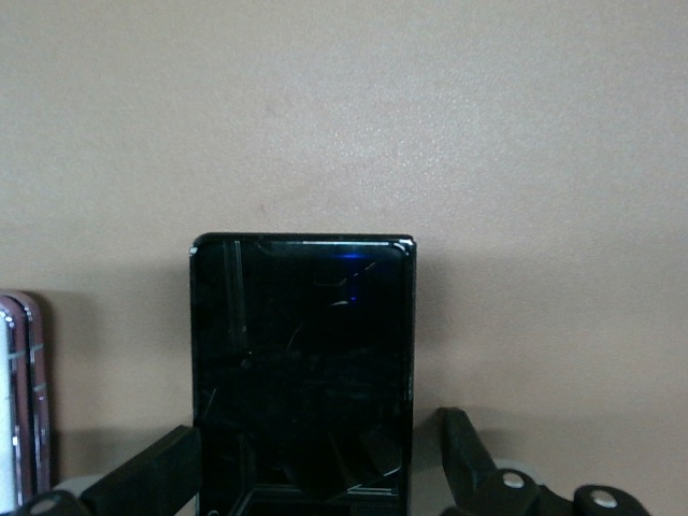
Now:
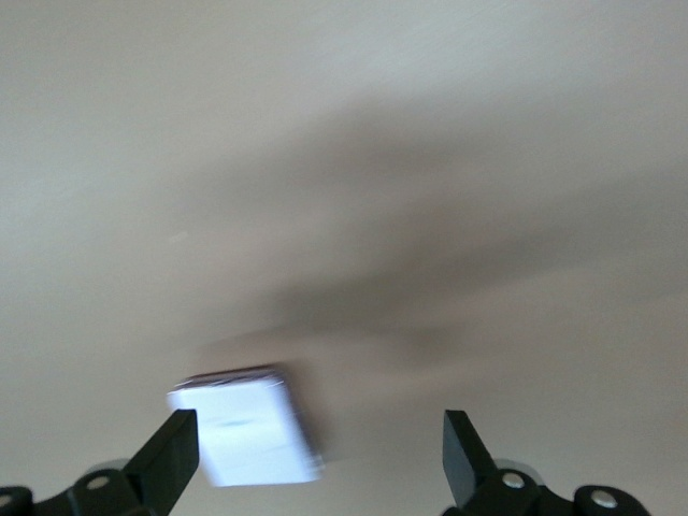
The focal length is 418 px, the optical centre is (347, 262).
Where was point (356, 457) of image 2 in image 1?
out of view
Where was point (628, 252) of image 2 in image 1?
[642, 230]
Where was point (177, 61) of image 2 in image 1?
out of view
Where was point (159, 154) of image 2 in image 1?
out of view
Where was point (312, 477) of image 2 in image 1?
out of view
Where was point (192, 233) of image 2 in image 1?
out of view
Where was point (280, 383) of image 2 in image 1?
[11, 319]
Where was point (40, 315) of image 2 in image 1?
out of view
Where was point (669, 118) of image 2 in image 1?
out of view
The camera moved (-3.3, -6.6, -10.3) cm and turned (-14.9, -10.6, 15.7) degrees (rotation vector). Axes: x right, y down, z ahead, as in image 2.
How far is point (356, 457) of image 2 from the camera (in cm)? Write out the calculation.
In image 1: out of view, so can't triangulate
Depth ≈ 28.4 cm
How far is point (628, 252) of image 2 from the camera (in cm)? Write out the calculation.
In image 1: (642, 230)
Lens distortion: small
Corrected for the turn = (642, 230) rotated by (14.9, 10.6, -15.7) degrees = (770, -16)
Disparity in y = -16 - 252 = -268 px
Pixels from centre = -16 - 262 = -278 px
Depth = (focal length × move down - pixels from centre × move ahead) / disparity = (418 × (-6.6) - (-278) × (-10.3)) / (-268) = (-2758.8 - 2863.4) / (-268) = -5622.2 / (-268) = 21.0 cm
